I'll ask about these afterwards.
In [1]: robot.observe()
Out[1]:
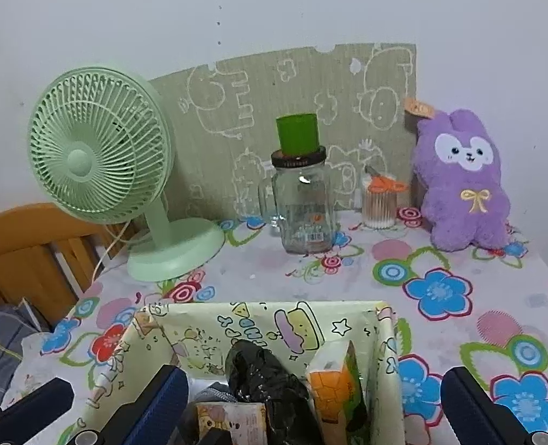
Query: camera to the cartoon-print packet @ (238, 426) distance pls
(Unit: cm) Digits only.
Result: 15.8
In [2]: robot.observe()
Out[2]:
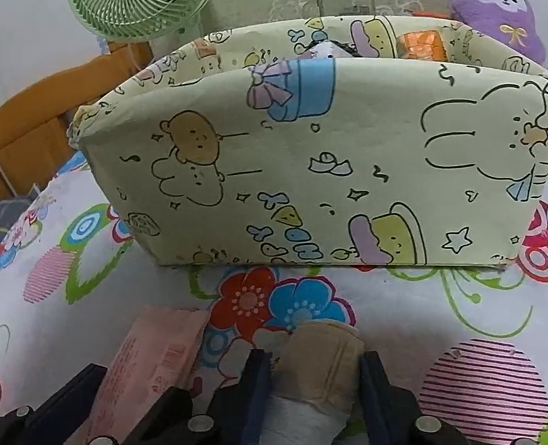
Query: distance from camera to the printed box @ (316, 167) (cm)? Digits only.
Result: 11.7
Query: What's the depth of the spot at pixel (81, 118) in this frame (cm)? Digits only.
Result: 12.1
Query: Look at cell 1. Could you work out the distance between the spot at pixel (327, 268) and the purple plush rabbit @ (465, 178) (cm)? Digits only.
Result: 22.4
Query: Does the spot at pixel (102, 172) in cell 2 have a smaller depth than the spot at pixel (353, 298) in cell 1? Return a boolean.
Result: true
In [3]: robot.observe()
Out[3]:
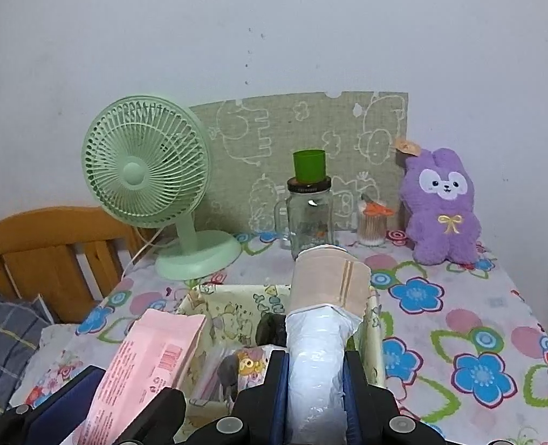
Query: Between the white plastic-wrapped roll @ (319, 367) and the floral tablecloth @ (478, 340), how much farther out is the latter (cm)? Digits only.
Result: 23.7
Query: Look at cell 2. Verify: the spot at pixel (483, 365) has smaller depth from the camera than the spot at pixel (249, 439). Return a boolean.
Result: false
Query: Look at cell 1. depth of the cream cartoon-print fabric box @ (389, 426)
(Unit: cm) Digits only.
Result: 13.1
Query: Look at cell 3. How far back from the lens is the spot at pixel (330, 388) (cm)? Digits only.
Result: 9.2
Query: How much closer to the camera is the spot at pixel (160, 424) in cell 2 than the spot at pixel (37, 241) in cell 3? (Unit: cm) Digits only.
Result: 72.0
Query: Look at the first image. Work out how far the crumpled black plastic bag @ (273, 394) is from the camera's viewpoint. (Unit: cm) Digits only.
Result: 18.3
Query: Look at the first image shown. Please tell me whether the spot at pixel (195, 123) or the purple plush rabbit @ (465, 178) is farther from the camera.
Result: spot at pixel (195, 123)
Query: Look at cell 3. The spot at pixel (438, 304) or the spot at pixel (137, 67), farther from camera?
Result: spot at pixel (137, 67)
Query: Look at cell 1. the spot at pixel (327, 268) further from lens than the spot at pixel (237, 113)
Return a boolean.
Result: false
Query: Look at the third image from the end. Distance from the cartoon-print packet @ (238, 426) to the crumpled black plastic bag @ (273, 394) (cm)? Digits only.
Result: 3.3
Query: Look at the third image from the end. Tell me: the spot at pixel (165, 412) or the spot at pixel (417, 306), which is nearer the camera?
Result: spot at pixel (165, 412)
